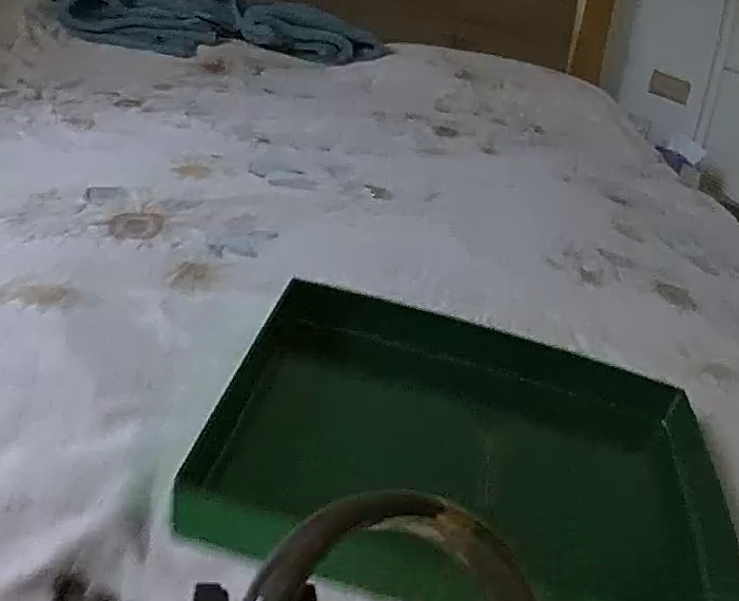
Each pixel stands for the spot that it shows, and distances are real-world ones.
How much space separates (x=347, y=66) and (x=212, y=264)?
103.5 centimetres

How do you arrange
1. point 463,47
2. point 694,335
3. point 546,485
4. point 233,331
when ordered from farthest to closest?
point 463,47 > point 694,335 > point 233,331 > point 546,485

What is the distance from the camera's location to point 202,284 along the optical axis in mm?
482

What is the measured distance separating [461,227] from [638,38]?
1.652m

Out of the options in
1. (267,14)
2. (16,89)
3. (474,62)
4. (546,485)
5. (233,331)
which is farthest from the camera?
(474,62)

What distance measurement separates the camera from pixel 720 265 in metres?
0.839

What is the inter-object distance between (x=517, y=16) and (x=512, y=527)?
1740 millimetres

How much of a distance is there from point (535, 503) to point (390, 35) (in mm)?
1598

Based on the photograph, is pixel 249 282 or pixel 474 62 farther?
pixel 474 62

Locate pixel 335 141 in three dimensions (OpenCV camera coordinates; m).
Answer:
(-0.043, -0.233, 0.934)

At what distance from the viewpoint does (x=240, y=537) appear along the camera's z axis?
0.861ft

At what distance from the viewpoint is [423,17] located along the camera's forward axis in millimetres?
1692

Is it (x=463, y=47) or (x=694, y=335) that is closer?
(x=694, y=335)

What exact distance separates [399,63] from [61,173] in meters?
0.966

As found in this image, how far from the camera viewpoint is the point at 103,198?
0.613 m

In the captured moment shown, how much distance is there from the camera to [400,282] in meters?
0.546

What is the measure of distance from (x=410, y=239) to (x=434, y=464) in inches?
12.55

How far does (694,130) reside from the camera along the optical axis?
2.049m

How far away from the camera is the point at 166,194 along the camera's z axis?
0.646 meters

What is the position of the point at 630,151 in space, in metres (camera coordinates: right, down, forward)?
(0.586, -0.350, 1.347)

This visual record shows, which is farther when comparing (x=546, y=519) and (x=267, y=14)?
(x=267, y=14)

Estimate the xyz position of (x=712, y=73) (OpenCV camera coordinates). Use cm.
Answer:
(120.7, -83.6, 194.7)

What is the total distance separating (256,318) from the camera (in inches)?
17.73
